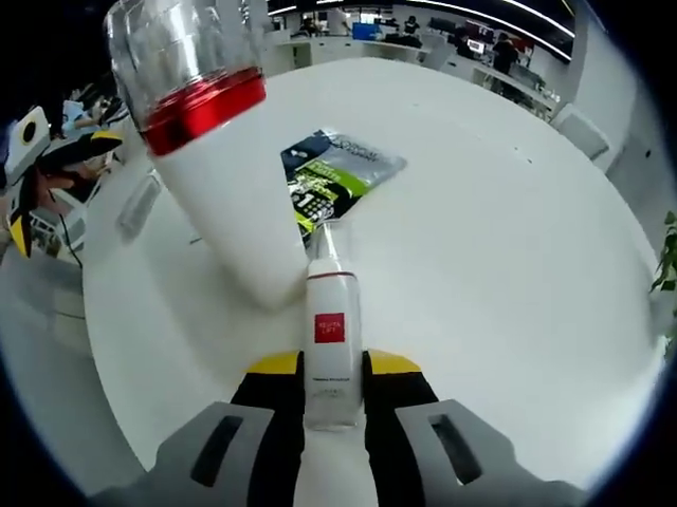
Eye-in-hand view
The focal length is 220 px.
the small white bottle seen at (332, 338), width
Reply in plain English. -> In reality, the small white bottle seen at (332, 338) is 2.7 centimetres wide.
